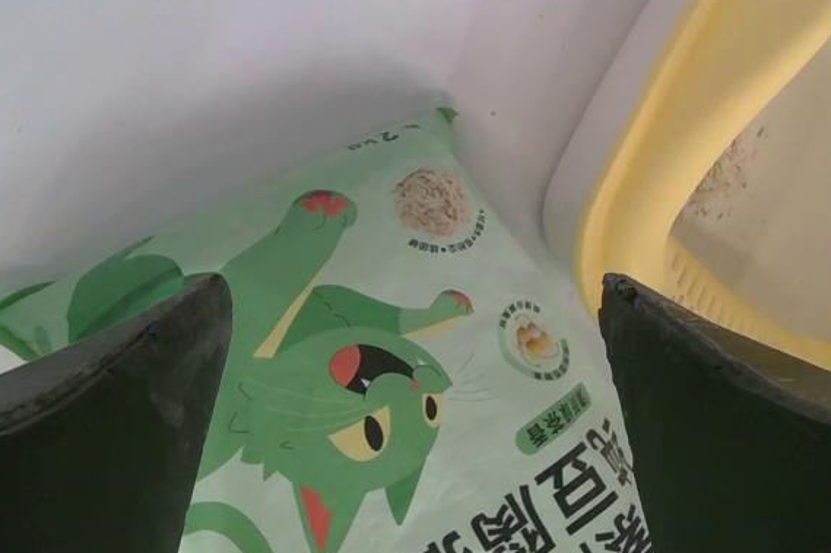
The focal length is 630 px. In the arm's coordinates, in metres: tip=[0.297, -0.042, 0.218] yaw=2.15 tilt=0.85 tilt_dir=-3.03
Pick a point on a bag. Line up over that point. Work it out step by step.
Bag: at (415, 445)
Going straight down, the gripper lands at: (282, 222)
Gap right in the image ≈ 0.035 m
Gap up in the image ≈ -0.083 m
Image right, in the arm's axes = (cos(yaw), sin(yaw)) = (cos(2.15), sin(2.15)) = (-0.547, 0.837)
Image up, in the arm's axes = (-sin(yaw), cos(yaw)) = (-0.837, -0.547)
Move = gap right * image right + gap up * image up = 0.035 * (-0.547, 0.837) + (-0.083) * (-0.837, -0.547) = (0.050, 0.075) m
Goal = tip + move = (0.297, -0.042) + (0.050, 0.075) = (0.347, 0.033) m
Length of the move = sqrt(0.050^2 + 0.075^2) = 0.090 m
Lined up to begin with (within 0.02 m)? 0.090 >= 0.02, so no
